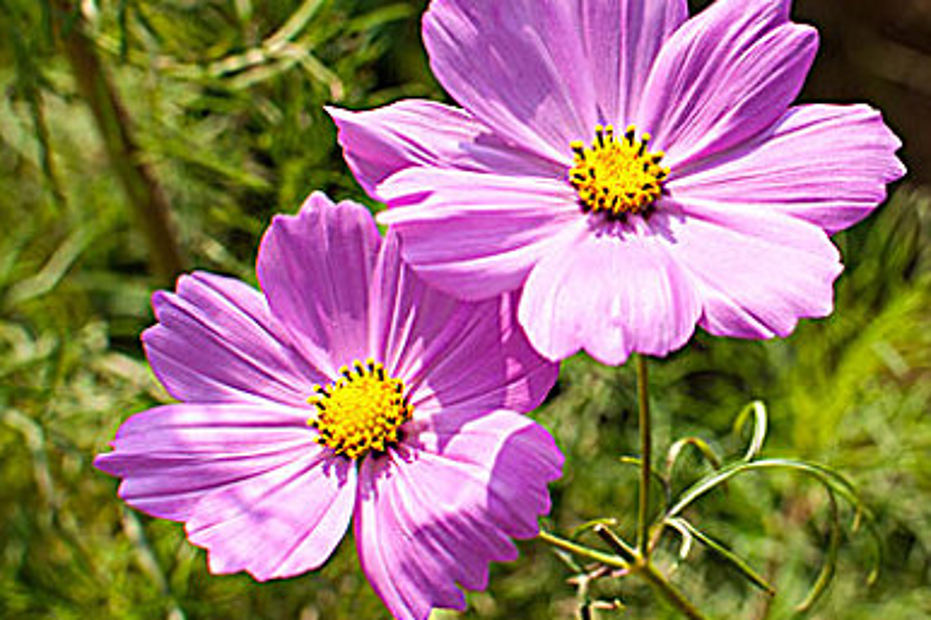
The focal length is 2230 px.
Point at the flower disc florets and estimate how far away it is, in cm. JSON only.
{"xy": [360, 411], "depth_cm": 29.4}
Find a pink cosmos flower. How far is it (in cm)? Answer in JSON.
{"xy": [621, 155], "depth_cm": 30.6}
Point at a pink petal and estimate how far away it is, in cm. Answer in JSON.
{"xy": [804, 167], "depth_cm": 29.8}
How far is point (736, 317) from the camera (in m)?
0.279
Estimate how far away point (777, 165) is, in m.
0.300
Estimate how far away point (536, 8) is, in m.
0.306
